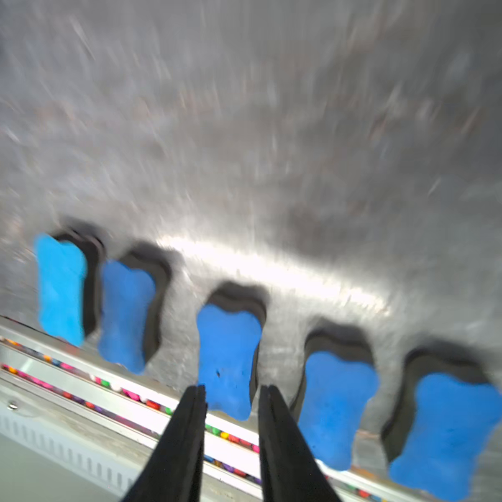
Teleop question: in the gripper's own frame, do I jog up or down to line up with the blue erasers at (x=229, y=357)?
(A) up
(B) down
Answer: B
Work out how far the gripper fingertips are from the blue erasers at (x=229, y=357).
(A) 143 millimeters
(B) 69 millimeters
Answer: B
